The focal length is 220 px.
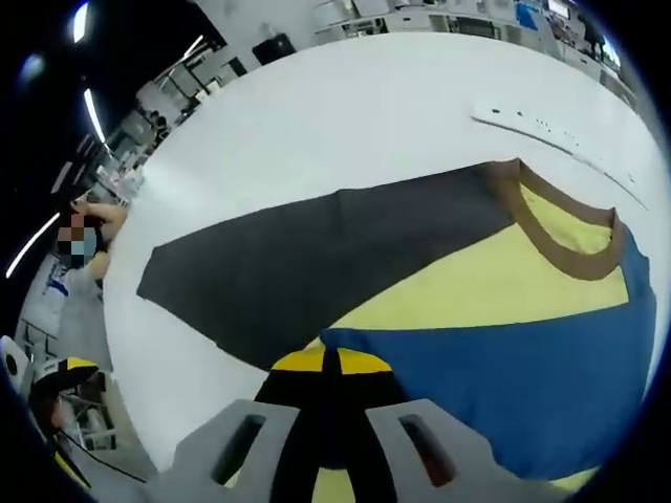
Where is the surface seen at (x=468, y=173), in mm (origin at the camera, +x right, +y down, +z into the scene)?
(101, -58, 135)

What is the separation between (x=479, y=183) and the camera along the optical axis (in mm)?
128

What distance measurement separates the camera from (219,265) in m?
0.19

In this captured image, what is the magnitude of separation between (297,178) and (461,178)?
0.15 m

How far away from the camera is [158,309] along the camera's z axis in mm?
214

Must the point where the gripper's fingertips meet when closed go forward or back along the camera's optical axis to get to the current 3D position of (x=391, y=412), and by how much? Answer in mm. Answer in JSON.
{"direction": "back", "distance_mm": 74}

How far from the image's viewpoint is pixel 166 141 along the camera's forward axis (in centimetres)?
90.4

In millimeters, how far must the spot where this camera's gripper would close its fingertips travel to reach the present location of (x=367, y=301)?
28

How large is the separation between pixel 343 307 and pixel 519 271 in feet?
0.37

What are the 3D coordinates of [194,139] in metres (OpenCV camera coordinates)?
(-0.404, -0.329, 0.500)

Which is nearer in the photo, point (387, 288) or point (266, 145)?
point (387, 288)

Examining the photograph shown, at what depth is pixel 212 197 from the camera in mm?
264

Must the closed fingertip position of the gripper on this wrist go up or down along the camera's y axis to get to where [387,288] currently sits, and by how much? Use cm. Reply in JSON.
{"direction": "up", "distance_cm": 3.4}

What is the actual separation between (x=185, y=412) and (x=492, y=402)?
25.0cm

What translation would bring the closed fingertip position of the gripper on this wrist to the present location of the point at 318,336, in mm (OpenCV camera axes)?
(-20, -3, 2)

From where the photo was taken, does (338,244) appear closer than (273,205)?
Yes

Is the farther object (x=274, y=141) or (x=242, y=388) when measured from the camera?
(x=274, y=141)

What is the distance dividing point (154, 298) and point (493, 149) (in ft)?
1.39

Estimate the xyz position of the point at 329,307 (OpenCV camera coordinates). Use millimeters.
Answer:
(-1, 35, 136)

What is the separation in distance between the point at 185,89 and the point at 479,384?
5.93 meters

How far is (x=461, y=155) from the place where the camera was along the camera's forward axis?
0.494 ft

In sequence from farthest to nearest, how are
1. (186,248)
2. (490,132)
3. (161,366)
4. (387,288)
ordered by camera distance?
(186,248)
(161,366)
(490,132)
(387,288)

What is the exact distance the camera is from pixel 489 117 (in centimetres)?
15.7

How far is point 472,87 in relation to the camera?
0.19m

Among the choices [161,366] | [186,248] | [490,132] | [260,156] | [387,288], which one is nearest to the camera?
[387,288]

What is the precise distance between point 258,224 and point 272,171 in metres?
0.07

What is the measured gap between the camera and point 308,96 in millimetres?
307
